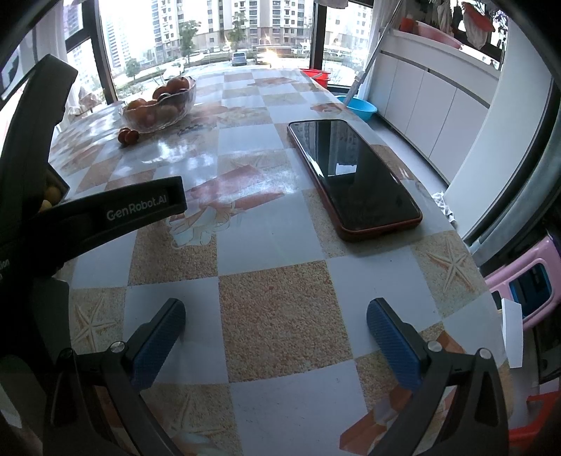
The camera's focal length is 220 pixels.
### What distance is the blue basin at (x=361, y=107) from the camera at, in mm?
About 1450mm.

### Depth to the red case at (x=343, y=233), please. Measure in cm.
13.7cm or so.

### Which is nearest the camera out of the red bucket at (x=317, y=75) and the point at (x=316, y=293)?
That would be the point at (x=316, y=293).

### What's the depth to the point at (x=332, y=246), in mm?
139mm.

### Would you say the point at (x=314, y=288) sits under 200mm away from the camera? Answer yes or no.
yes

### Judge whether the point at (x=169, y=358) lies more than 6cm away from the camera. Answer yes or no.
yes

